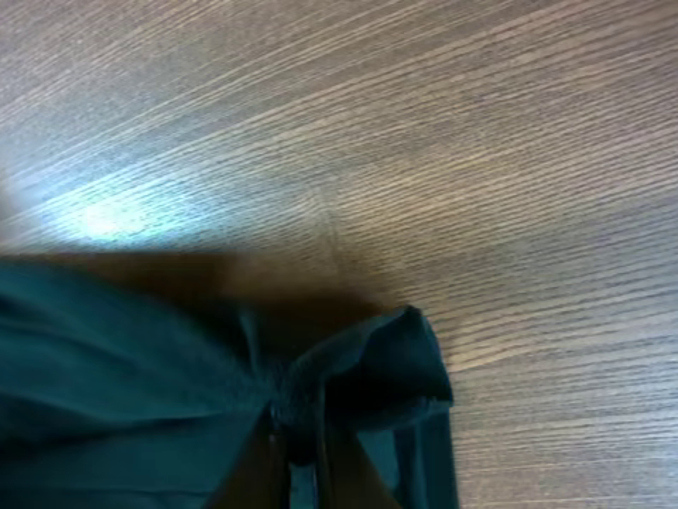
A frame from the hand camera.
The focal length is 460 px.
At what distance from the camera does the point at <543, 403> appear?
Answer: about 20.7 centimetres
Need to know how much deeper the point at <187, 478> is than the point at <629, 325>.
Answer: about 5.2 centimetres
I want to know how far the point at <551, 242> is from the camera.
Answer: about 20.1 centimetres
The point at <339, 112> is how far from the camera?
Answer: about 21.9 centimetres
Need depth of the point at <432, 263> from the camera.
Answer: about 21.4 centimetres
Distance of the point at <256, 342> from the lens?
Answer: about 22.9 centimetres
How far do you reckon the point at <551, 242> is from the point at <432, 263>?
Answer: about 5.0 centimetres
